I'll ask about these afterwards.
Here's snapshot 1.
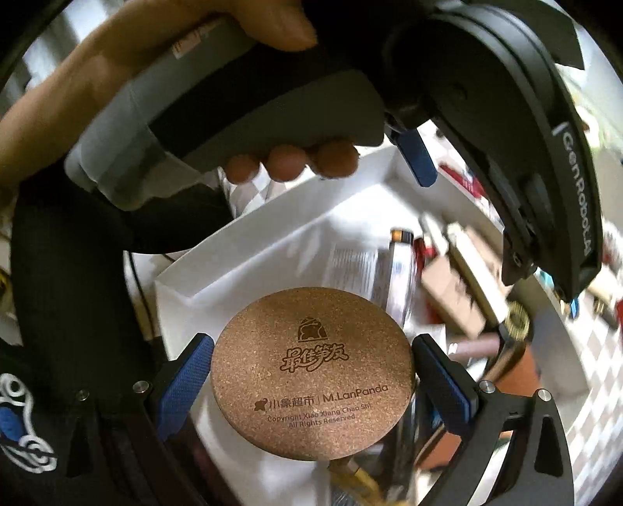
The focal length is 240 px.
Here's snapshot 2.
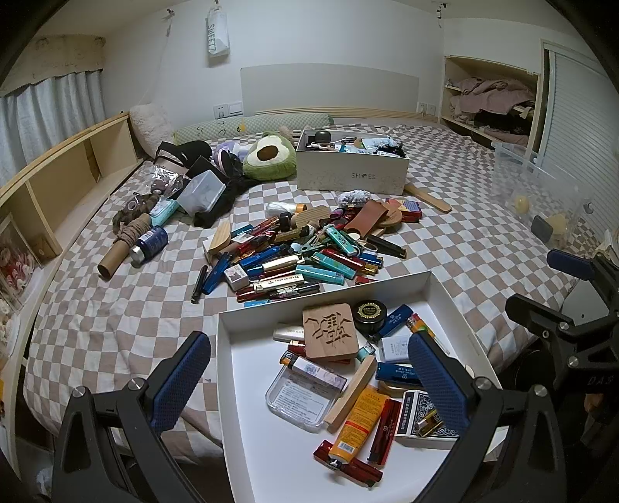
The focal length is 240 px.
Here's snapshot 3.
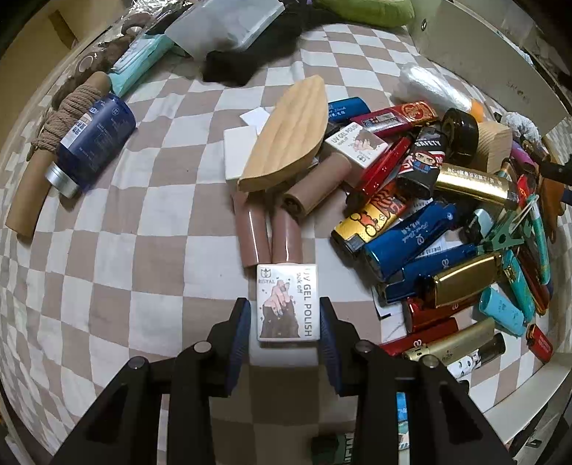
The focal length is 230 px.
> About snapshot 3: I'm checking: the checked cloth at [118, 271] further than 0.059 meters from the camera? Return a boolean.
True
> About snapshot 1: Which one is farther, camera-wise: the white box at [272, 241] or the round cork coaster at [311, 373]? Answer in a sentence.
Between the round cork coaster at [311, 373] and the white box at [272, 241], the one that lies farther from the camera is the white box.
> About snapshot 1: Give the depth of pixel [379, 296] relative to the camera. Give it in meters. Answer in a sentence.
The estimated depth of pixel [379, 296] from the camera is 0.192 meters.
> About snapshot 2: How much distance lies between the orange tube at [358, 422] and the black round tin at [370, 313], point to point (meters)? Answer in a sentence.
The orange tube at [358, 422] and the black round tin at [370, 313] are 0.142 meters apart.
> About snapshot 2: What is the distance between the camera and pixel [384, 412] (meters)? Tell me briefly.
Pixel [384, 412] appears at a camera distance of 0.220 meters.
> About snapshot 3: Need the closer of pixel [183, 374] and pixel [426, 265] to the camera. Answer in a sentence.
Measured from the camera, the closer of pixel [183, 374] and pixel [426, 265] is pixel [183, 374].
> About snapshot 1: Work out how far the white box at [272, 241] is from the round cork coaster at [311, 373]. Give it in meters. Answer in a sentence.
distance from the white box at [272, 241] to the round cork coaster at [311, 373] is roughly 0.158 meters
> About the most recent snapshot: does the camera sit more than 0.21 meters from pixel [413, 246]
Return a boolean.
False
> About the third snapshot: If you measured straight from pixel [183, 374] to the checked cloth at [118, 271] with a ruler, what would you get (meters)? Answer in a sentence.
A string stretched from pixel [183, 374] to the checked cloth at [118, 271] would measure 0.101 meters.
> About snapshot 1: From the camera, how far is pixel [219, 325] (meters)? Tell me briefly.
Pixel [219, 325] lies at roughly 0.210 meters from the camera.
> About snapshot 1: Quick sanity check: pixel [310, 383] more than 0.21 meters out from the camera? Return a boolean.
False
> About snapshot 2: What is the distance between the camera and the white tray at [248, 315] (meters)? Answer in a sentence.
The distance between the lens and the white tray at [248, 315] is 0.293 meters.
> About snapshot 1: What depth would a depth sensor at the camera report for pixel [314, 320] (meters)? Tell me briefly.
From the lens, pixel [314, 320] is about 0.111 meters away.
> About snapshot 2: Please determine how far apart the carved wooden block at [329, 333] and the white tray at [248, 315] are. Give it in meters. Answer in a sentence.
From the carved wooden block at [329, 333] to the white tray at [248, 315] it is 0.105 meters.
